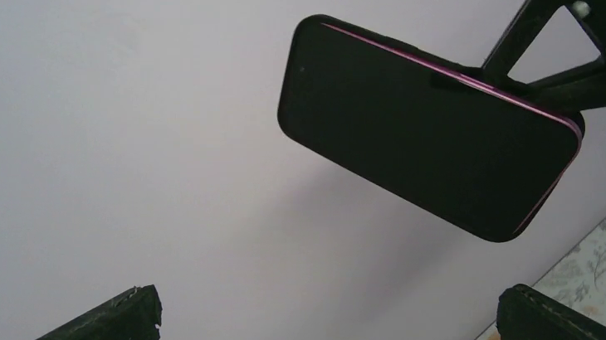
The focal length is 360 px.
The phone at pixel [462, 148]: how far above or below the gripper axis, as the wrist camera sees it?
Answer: 0.8 cm up
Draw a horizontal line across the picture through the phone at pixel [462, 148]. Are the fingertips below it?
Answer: Yes
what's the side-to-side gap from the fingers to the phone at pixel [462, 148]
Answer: 6.8 cm right
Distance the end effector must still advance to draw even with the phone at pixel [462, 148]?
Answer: Around 9.7 cm
